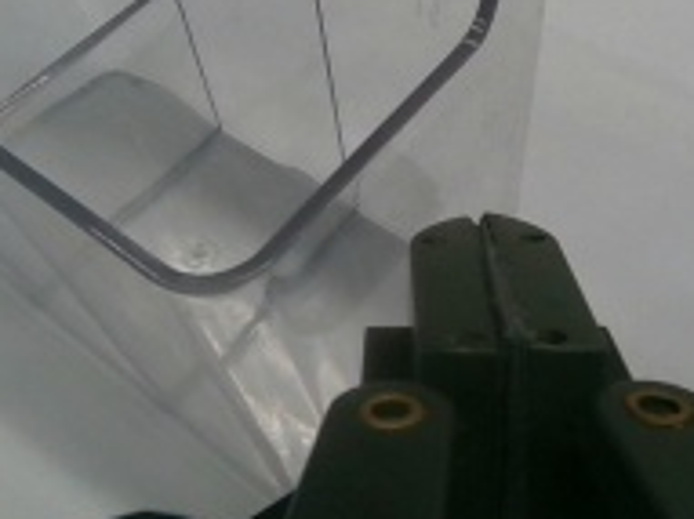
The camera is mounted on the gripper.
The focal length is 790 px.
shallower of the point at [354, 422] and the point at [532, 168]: point at [354, 422]
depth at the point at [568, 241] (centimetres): 17.0
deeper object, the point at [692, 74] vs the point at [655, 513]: point at [692, 74]
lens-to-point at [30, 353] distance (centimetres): 16.9
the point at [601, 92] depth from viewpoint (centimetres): 19.2
